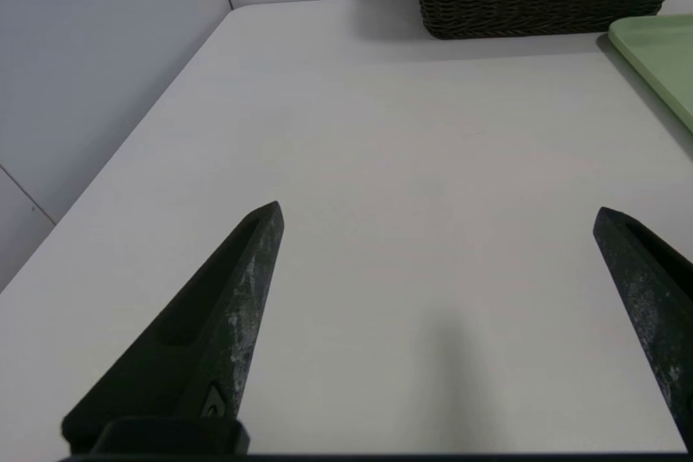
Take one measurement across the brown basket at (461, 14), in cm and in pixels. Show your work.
Real size ≈ 21.3 cm
Edges: (422, 15), (635, 15)
Size in pixels = 635 − 422 = 213 px
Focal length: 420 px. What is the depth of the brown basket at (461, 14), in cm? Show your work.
Distance = focal length × real size / size in pixels = 420 × 21.3 / 213 = 42.0 cm
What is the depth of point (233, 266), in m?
0.091
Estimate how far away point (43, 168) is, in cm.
27.9
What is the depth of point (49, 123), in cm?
28.6
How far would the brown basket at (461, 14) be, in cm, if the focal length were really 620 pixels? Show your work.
Distance = focal length × real size / size in pixels = 620 × 21.3 / 213 = 62.0 cm
